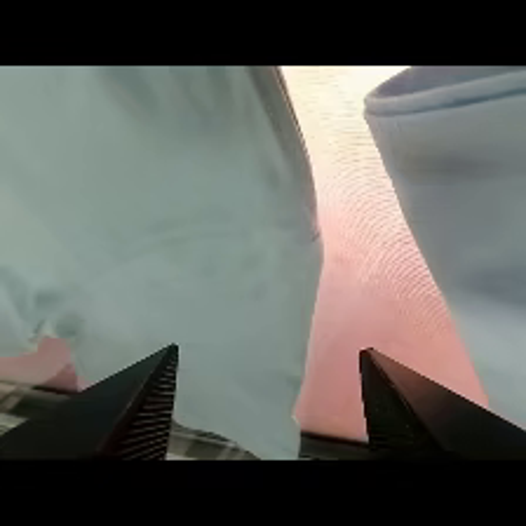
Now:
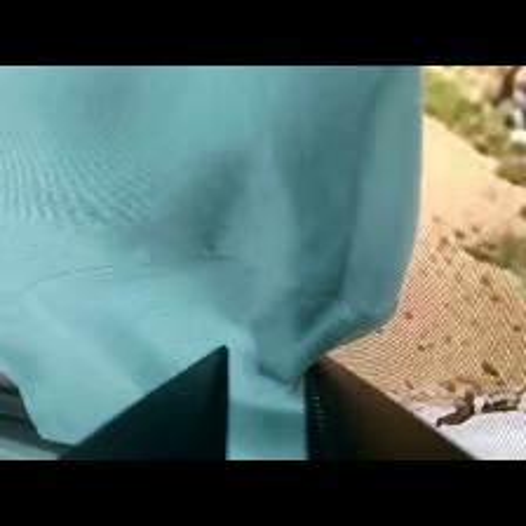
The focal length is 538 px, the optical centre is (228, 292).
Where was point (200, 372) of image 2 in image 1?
on the gripper
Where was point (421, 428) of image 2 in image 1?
on the gripper
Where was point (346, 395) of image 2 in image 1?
on the gripper
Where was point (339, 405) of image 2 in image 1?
on the gripper
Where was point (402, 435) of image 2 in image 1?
on the gripper
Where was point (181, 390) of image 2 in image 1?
on the gripper
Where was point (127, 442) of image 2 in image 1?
on the gripper
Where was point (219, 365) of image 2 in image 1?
on the gripper
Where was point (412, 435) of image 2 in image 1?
on the gripper
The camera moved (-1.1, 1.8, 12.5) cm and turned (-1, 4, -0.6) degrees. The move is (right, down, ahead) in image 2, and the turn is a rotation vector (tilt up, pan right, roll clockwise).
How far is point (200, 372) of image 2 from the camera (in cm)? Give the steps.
Match in image 1: it moves with the camera, so can't triangulate
Estimated depth ~ 14.2 cm
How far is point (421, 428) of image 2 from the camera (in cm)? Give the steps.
Match in image 1: it moves with the camera, so can't triangulate
Estimated depth ~ 10.9 cm
